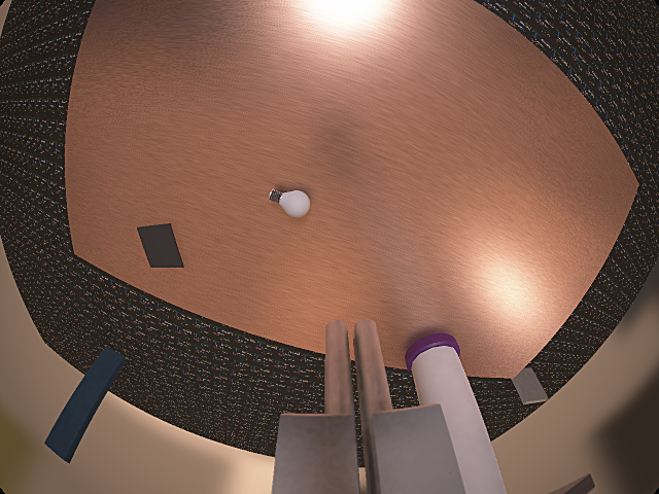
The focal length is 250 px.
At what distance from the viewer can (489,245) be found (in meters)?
0.275

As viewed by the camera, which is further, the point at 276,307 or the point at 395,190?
the point at 276,307

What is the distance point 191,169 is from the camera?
24.2cm

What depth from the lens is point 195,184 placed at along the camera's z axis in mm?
250

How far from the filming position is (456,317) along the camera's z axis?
328 millimetres

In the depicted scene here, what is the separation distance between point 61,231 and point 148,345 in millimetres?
1355

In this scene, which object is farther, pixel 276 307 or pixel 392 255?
pixel 276 307

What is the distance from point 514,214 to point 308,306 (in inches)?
11.38

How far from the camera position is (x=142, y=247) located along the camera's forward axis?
289mm

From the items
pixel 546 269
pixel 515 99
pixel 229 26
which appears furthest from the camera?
pixel 546 269

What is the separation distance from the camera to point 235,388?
2.037 meters

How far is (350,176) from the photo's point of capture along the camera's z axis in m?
0.245

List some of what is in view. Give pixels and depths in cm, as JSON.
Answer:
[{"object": "tile", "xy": [160, 246], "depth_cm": 28.4}, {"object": "bulb", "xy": [291, 202], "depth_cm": 23.3}]

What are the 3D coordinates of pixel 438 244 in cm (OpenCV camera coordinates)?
(12.6, -0.3, 27.6)

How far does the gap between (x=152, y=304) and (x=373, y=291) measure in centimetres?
194.8

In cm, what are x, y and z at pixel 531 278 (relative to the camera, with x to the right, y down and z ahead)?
(30.6, 4.8, 29.7)

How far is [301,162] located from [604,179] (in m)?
0.460

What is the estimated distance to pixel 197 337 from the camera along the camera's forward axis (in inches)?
67.65
